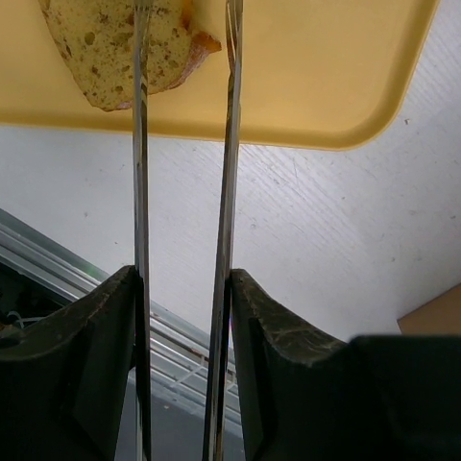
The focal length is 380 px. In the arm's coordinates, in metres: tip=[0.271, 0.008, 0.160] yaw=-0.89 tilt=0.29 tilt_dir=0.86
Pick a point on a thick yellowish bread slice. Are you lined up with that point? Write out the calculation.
Thick yellowish bread slice: pixel (92, 31)
Spot straight below the gripper: (202, 142)
Gap right in the picture ≈ -0.062 m
Gap up in the picture ≈ 0.074 m
Picture right, in the arm's axes = (cos(yaw), sin(yaw)) = (cos(-0.89), sin(-0.89)) = (0.629, -0.777)
Picture up, in the arm's axes = (-sin(yaw), cos(yaw)) = (0.777, 0.629)
Move = gap right · picture right + gap up · picture up = -0.062 · (0.629, -0.777) + 0.074 · (0.777, 0.629) = (0.019, 0.095) m
New position = tip + move = (0.271, 0.008) + (0.019, 0.095) = (0.290, 0.103) m
Distance to move = √(0.019² + 0.095²) = 0.097 m
Lined up (within 0.02 m)? 0.097 ≥ 0.02, so no
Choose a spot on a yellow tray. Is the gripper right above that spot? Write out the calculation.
Yellow tray: pixel (329, 64)
Spot straight below the gripper: (202, 142)
Gap right in the picture ≈ 0.080 m
Gap up in the picture ≈ 0.054 m
Picture right, in the arm's axes = (cos(yaw), sin(yaw)) = (cos(-0.89), sin(-0.89)) = (0.629, -0.777)
Picture up, in the arm's axes = (-sin(yaw), cos(yaw)) = (0.777, 0.629)
Move = gap right · picture right + gap up · picture up = 0.080 · (0.629, -0.777) + 0.054 · (0.777, 0.629) = (0.092, -0.028) m
New position = tip + move = (0.271, 0.008) + (0.092, -0.028) = (0.363, -0.020) m
Distance to move = √(0.092² + (-0.028)²) = 0.096 m
Lined up (within 0.02 m)? 0.096 ≥ 0.02, so no
